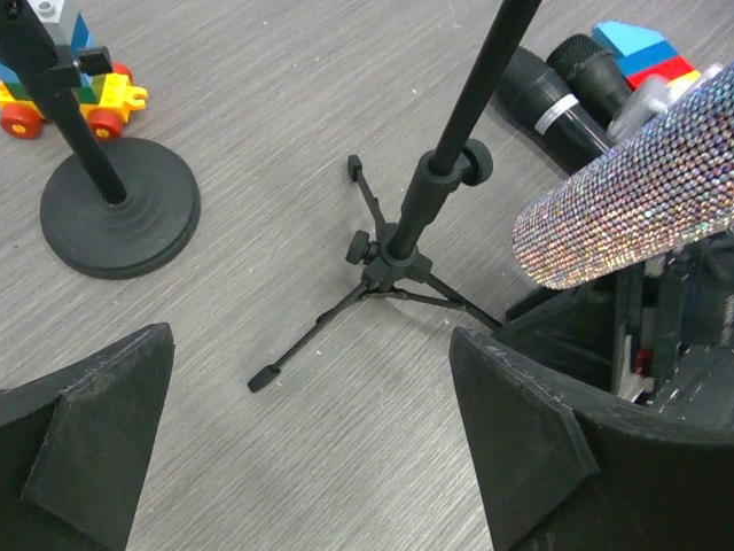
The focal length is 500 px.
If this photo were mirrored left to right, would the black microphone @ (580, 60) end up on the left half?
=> yes
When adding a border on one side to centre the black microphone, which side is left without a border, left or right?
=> left
